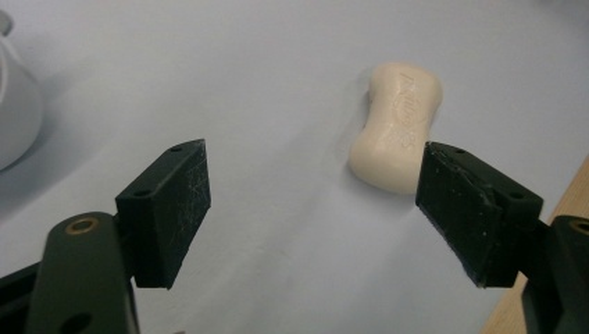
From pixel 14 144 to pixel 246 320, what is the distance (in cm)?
15.8

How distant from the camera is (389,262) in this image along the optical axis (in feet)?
0.584

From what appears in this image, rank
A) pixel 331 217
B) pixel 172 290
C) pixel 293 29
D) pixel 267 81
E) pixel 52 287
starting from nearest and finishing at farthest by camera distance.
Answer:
pixel 52 287
pixel 172 290
pixel 331 217
pixel 267 81
pixel 293 29

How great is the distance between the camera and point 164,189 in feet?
0.247

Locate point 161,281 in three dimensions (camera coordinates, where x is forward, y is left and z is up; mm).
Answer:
(76, 33, -29)

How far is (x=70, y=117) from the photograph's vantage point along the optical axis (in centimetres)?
19.8

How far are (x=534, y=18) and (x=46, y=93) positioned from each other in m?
0.402

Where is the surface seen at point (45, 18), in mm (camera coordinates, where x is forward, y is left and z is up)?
(229, 190, 113)

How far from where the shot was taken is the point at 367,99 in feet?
0.736

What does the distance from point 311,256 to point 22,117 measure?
177 millimetres

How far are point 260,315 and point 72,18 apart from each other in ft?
0.847

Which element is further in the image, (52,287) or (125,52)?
(125,52)

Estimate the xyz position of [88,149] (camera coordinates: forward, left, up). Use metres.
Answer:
(0.190, 0.130, 0.011)

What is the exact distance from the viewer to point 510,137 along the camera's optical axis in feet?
0.725

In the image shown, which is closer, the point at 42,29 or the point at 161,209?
the point at 161,209

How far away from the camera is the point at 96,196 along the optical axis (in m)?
0.179

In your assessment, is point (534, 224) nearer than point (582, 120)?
Yes

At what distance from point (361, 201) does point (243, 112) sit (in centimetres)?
10.1

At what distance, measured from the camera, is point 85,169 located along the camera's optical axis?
0.185 m

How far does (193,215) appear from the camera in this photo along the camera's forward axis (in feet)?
0.300

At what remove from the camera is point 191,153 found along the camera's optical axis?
0.298ft

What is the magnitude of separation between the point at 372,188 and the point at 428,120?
0.055 m

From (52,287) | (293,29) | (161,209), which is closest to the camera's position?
(52,287)
